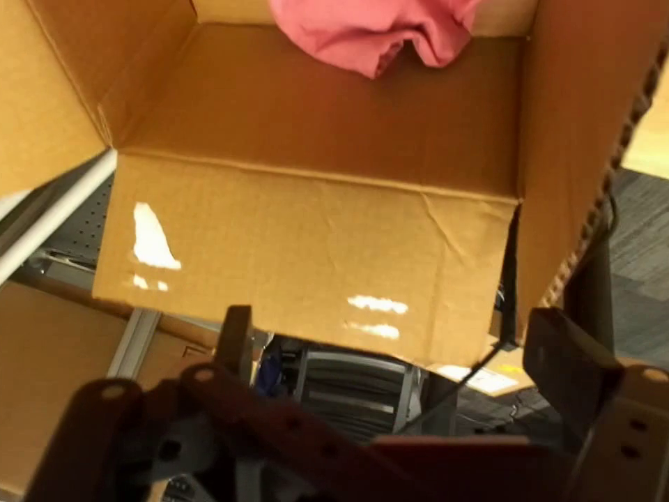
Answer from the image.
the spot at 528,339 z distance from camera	16cm
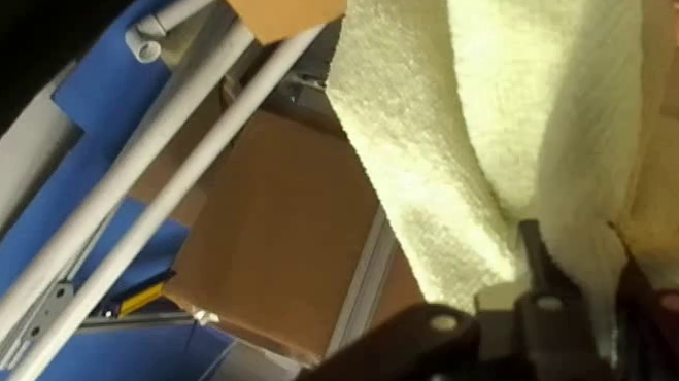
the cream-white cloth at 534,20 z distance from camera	16cm
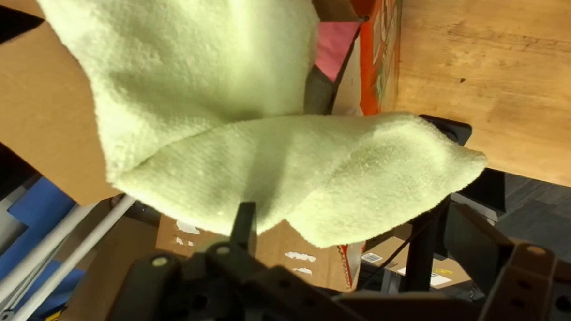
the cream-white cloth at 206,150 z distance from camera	15cm
